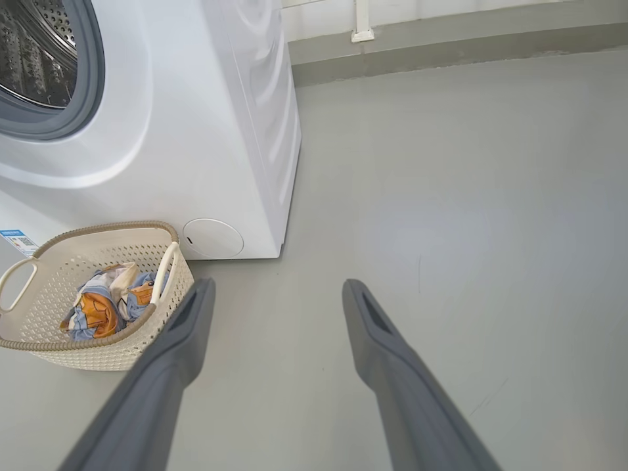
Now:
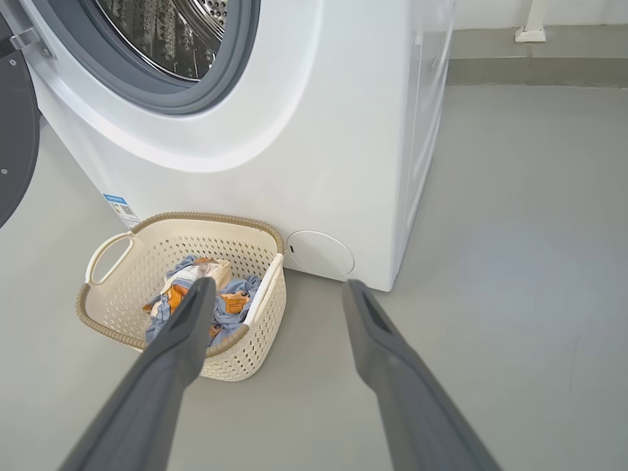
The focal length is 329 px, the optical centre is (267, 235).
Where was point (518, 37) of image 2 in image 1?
[353, 38]
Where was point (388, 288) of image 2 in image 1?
[276, 255]
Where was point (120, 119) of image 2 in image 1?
[1, 152]
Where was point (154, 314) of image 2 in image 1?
[72, 326]
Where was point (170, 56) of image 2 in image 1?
[42, 90]
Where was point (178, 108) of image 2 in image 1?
[52, 133]
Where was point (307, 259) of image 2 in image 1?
[205, 246]
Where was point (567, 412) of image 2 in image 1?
[412, 309]
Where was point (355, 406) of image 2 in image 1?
[261, 352]
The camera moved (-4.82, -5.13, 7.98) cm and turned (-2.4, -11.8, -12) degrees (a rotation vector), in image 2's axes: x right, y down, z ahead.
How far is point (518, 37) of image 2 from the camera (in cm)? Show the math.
Match in image 1: (353, 38)
Lens distortion: too large to triangulate
Depth by eye ≈ 76.7 cm
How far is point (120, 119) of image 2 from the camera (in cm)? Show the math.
Match in image 1: (1, 152)
Lens distortion: too large to triangulate
Depth by eye ≈ 46.6 cm
